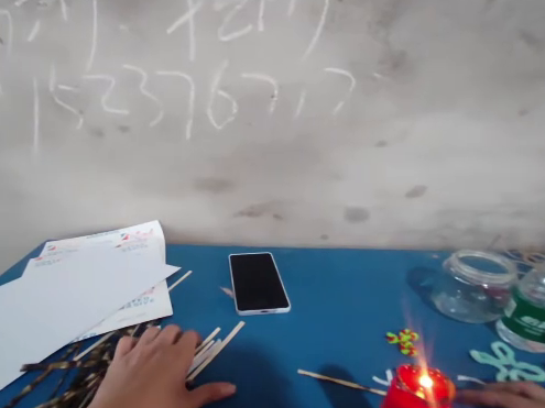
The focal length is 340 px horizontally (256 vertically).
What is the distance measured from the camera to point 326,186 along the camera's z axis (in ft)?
2.079

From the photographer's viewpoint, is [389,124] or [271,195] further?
[271,195]

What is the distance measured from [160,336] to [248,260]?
0.839 ft

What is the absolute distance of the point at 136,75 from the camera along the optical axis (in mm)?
513

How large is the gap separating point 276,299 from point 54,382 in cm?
29.7

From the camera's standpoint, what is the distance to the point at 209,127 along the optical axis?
56.5cm

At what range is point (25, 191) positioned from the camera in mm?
664

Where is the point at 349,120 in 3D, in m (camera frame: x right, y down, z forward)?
(0.122, -0.180, 0.558)

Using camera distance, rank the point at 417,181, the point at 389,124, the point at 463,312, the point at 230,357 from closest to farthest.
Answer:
the point at 230,357
the point at 463,312
the point at 389,124
the point at 417,181

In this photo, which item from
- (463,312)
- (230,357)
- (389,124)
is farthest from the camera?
(389,124)

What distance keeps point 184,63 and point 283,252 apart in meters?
0.458

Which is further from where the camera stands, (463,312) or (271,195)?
(271,195)

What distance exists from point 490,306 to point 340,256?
23.1 cm

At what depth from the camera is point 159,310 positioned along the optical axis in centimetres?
46.7

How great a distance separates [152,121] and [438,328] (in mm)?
586

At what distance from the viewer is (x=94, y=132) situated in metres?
0.573

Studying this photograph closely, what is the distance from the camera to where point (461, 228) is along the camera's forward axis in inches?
27.07

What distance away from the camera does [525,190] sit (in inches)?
25.23

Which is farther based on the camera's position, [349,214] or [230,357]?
[349,214]

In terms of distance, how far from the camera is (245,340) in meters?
0.452

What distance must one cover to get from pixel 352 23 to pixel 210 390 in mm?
624

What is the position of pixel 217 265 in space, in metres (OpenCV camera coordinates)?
(-0.100, 0.144, 0.617)

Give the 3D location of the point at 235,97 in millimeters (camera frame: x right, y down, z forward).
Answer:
(-59, -226, 535)
